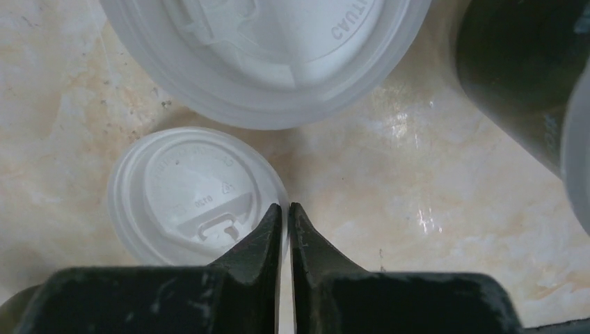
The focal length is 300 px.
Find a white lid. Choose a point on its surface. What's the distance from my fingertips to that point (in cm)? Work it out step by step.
Where the fingertips would meet: at (287, 210), depth ≈ 14.9 cm
White lid: at (195, 187), depth ≈ 15.6 cm
Ahead = object depth − fingertip depth = 15.6 − 14.9 = 0.7 cm
Right of the fingertips ≈ -4.8 cm
Down from the fingertips ≈ -1.1 cm
Total distance = √(ahead² + right² + down²) = √(0.7² + (-4.8)² + (-1.1)²) = 5.0 cm
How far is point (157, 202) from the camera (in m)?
0.160
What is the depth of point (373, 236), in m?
0.174
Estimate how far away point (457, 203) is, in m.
0.163
